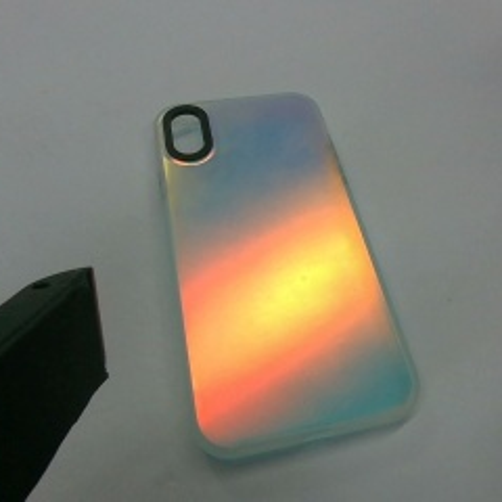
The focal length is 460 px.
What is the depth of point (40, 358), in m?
0.072
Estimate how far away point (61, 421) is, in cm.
7.6
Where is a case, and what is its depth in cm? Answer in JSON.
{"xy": [285, 283], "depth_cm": 17.1}
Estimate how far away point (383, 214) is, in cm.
19.4
